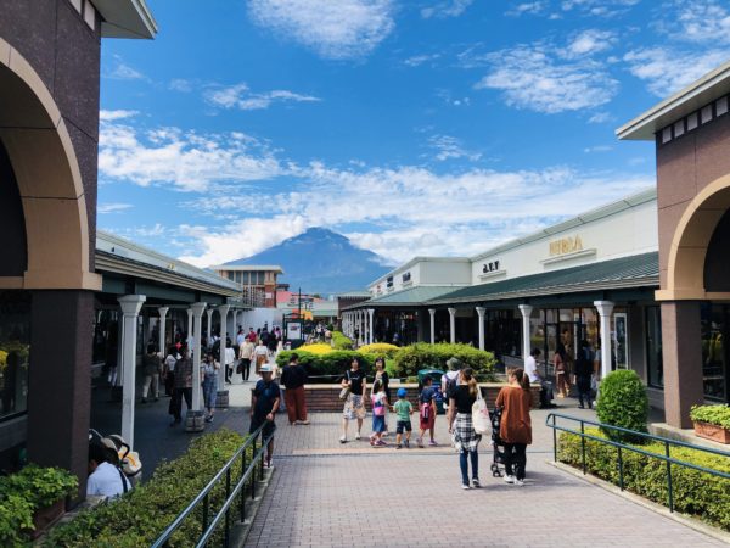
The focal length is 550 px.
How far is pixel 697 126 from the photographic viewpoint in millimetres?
10109

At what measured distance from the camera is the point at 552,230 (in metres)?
26.5

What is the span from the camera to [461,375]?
829 centimetres

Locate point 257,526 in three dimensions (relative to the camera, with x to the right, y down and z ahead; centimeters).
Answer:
(-127, 297, 651)

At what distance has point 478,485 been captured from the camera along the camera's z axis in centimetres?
811

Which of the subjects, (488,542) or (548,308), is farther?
(548,308)

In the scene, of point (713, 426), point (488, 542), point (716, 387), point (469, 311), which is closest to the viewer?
point (488, 542)

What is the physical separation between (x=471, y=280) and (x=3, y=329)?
34.3 metres

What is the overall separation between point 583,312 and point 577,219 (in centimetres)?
465

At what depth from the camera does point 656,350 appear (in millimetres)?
16609

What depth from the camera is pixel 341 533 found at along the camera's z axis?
618cm

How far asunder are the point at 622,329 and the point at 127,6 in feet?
55.6

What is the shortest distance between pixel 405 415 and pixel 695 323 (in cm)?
591

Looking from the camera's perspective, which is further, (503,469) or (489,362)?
(489,362)

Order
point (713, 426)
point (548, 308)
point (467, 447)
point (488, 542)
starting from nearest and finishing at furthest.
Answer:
point (488, 542)
point (467, 447)
point (713, 426)
point (548, 308)

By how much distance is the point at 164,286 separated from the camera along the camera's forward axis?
11.4 metres

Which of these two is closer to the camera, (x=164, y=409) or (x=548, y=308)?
(x=164, y=409)

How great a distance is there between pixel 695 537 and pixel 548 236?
22472 mm

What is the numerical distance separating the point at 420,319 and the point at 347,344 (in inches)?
429

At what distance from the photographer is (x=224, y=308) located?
59.1 feet

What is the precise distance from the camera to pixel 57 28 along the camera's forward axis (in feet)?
20.8

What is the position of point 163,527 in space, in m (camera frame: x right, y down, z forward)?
(-1.76, 2.22, 4.85)

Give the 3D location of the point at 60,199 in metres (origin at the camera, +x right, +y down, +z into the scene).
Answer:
(-3.64, -0.89, 6.62)
